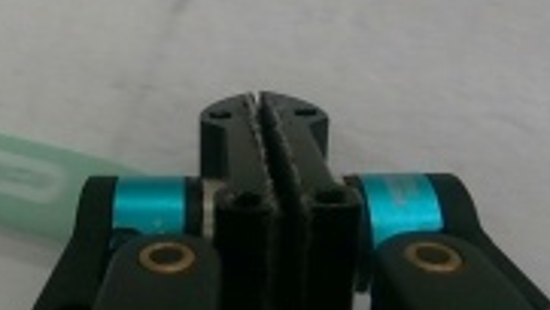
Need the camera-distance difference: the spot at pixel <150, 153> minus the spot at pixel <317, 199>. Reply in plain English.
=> Roughly 0.040 m farther from the camera.
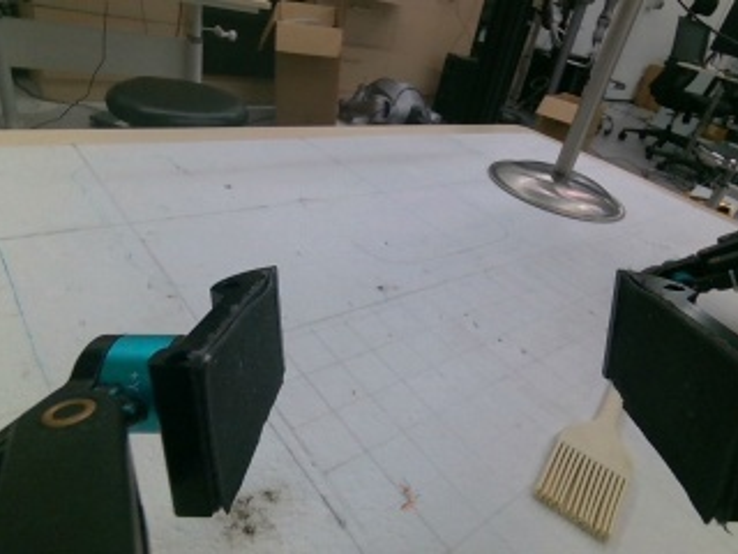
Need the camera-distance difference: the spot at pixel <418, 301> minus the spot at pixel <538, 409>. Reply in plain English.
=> Roughly 0.061 m farther from the camera.
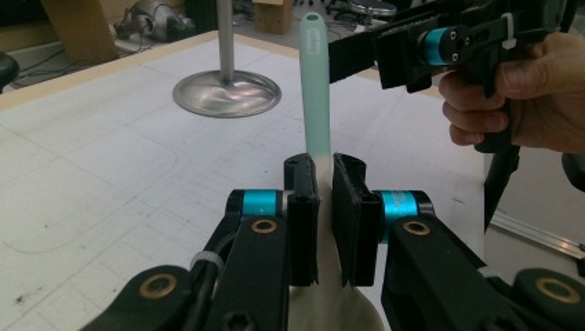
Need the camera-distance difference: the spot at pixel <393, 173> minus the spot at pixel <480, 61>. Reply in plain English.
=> Roughly 0.132 m farther from the camera.
